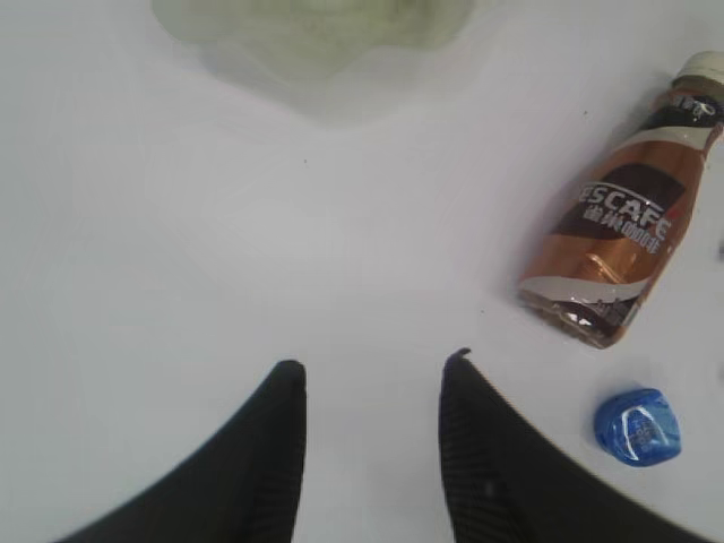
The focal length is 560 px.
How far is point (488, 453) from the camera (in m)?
0.082
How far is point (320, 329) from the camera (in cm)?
32.6
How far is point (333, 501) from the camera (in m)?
0.319
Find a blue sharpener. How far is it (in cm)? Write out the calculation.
Pixel: (637, 425)
Opposite edges: (597, 442), (674, 416)
Span in pixels = √((674 − 597)² + (442 − 416)²) = 81 px
True span ≈ 4.2 cm
Distance from the camera = focal length × true span ÷ span in pixels = 560 × 4.2 ÷ 81 = 29.0 cm
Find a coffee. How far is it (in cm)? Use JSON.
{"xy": [628, 243], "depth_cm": 26.7}
